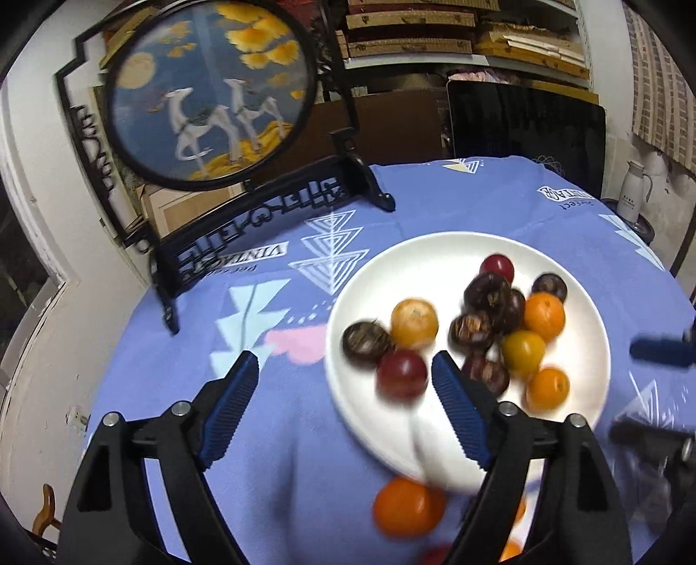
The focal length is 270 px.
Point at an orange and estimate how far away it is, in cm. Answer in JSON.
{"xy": [407, 506], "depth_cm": 11.0}
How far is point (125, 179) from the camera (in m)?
0.950
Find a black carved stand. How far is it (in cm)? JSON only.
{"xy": [209, 100], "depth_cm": 25.2}
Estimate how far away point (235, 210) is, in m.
0.353
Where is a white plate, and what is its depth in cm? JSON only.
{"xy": [370, 287], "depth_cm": 25.7}
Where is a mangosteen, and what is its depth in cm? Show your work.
Pixel: (364, 343)
Endpoints: (348, 360), (382, 326)
Size in the image = √((382 - 348)² + (360 - 326)²) = 48 px
True size ≈ 3.7 cm
Distance = focal length × true size / size in the image = 270 × 3.7 / 48 = 20.8 cm
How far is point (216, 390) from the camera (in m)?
0.082
